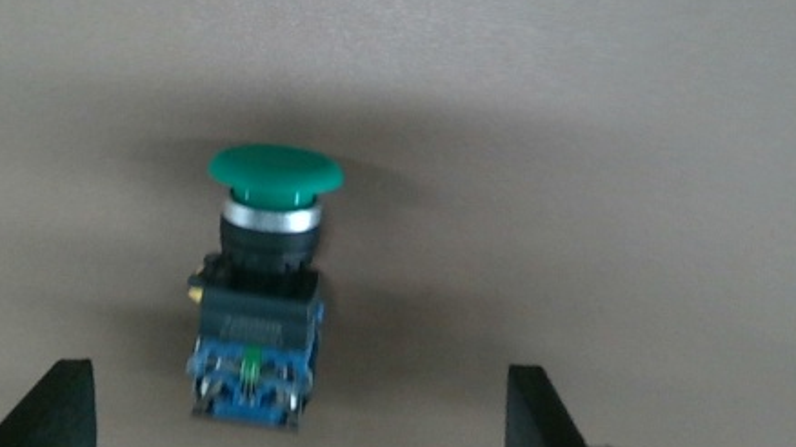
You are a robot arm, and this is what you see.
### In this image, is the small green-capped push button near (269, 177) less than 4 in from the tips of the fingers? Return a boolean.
True

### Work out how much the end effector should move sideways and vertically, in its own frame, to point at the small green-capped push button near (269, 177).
0.5 in left, then 1.6 in up

